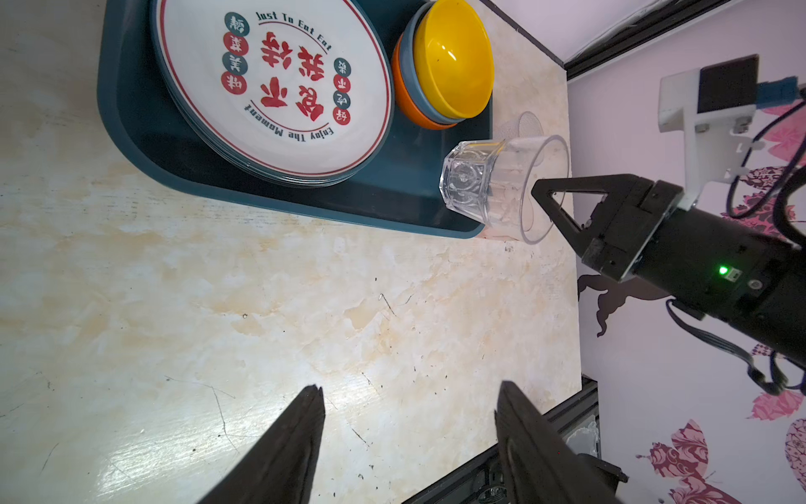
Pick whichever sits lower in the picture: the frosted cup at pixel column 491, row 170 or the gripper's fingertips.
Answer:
The gripper's fingertips are lower in the picture.
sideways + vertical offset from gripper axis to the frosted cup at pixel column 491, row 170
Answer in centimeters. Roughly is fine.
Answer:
Move the gripper 8 cm right and 3 cm up.
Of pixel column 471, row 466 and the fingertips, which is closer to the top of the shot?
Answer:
The fingertips are closer to the top edge than pixel column 471, row 466.
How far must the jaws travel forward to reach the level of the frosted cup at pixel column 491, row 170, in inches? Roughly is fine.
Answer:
About 7 in along the axis.
